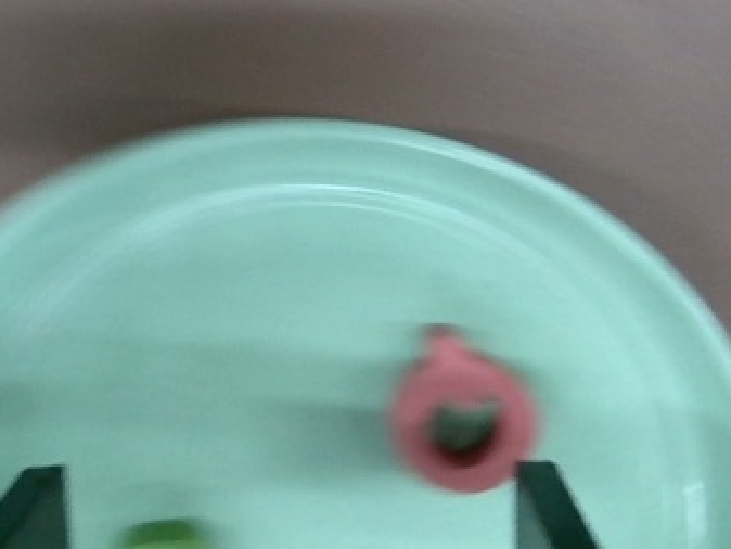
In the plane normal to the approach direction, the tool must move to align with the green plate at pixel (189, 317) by 0.02m to the left and 0.03m up.
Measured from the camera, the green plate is 0.19m away.
